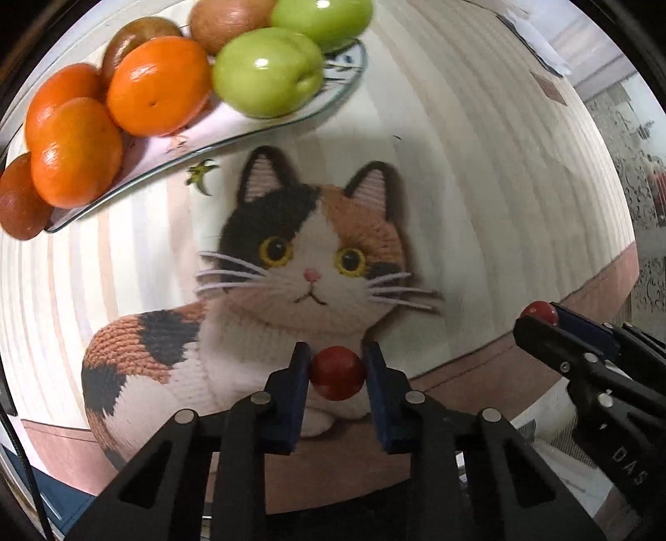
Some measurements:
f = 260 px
Query: which is nearer, the point at x=497, y=445 or the point at x=377, y=302
Result: the point at x=497, y=445
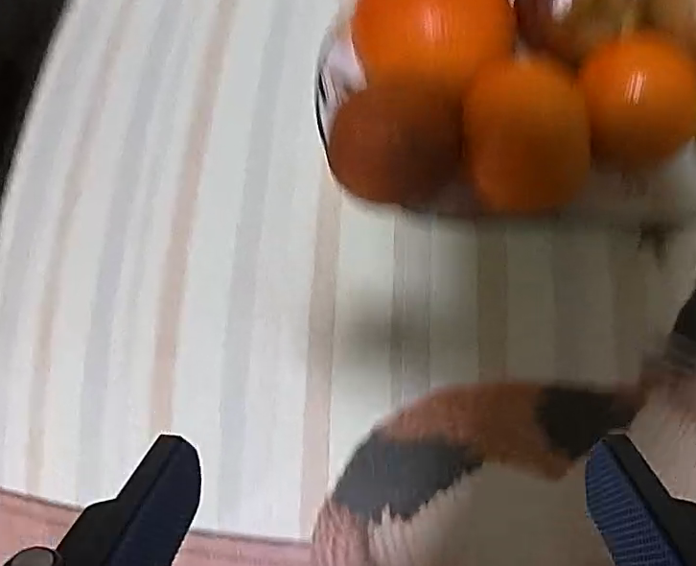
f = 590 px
Query: which is nearer, the point at x=45, y=168 or the point at x=360, y=242
Result: the point at x=360, y=242
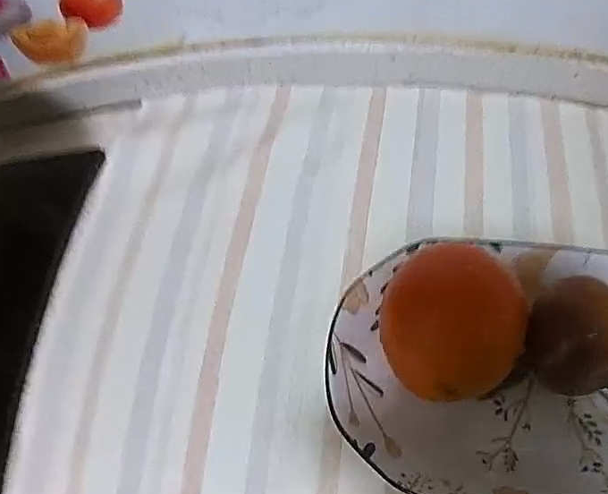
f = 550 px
Query: which is nearer, the point at x=285, y=379 or the point at x=381, y=100
Result: the point at x=285, y=379
